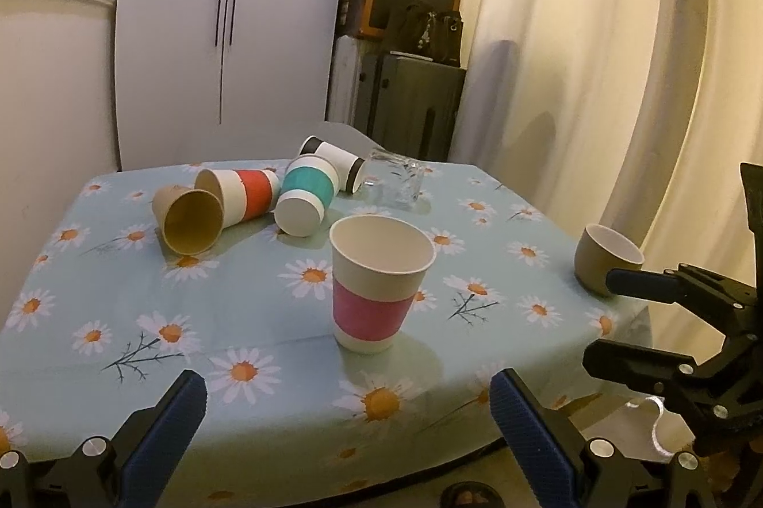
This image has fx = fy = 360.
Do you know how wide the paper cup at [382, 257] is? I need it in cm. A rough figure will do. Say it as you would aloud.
Six centimetres
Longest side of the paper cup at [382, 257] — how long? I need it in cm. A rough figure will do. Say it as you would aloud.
Ten centimetres
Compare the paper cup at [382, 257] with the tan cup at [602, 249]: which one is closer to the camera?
The paper cup
